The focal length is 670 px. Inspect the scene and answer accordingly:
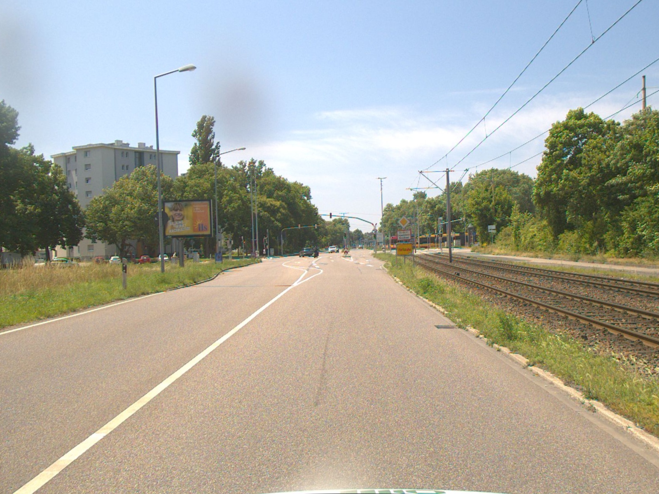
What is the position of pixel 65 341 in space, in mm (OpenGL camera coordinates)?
(-4493, -1538, -11527)

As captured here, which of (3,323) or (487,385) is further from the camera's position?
(3,323)

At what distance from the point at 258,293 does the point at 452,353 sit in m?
13.0

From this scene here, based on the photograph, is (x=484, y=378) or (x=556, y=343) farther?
(x=556, y=343)

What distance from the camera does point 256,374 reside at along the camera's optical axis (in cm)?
823

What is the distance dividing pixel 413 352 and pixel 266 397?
3715mm

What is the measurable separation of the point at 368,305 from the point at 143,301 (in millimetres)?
7107

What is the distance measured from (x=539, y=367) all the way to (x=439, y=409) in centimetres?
266

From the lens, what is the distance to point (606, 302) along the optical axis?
15.6 metres

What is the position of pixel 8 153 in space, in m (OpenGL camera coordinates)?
(-36.89, 10.26, -78.06)

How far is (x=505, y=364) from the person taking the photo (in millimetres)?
8927

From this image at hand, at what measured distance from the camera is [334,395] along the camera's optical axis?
7.03 m

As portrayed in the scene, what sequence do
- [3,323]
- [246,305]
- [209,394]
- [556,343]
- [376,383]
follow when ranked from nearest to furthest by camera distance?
[209,394] → [376,383] → [556,343] → [3,323] → [246,305]

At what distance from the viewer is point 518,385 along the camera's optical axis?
7472mm

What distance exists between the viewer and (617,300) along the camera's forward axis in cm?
1682

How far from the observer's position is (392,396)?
7.04 metres

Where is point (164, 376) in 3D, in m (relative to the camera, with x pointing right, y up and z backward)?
(-2.00, -1.50, -8.17)

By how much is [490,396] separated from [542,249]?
60560mm

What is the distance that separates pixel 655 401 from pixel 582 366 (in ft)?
6.92

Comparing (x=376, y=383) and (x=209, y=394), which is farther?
(x=376, y=383)

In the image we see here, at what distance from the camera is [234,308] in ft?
56.5

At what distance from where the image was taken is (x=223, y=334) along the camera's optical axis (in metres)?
12.1

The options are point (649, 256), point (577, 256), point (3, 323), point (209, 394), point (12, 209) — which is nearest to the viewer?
point (209, 394)
